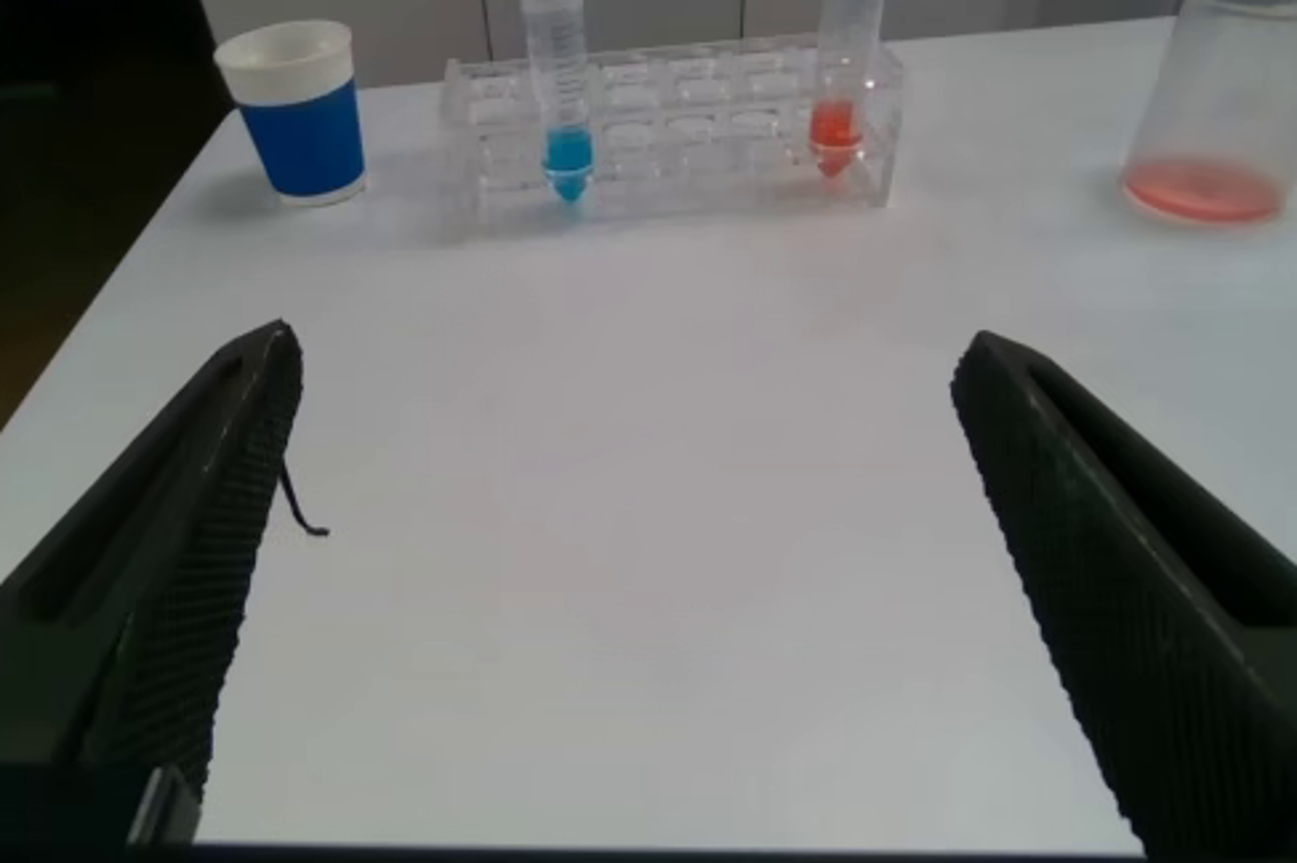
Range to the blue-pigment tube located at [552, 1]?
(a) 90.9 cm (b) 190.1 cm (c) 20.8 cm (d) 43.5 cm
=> d
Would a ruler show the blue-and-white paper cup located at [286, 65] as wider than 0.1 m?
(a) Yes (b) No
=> b
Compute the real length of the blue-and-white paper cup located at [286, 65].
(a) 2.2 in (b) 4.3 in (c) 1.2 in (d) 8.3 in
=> b
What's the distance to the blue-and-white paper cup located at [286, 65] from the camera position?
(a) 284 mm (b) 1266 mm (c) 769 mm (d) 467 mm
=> d
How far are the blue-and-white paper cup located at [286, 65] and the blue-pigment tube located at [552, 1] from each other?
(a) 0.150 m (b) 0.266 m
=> a
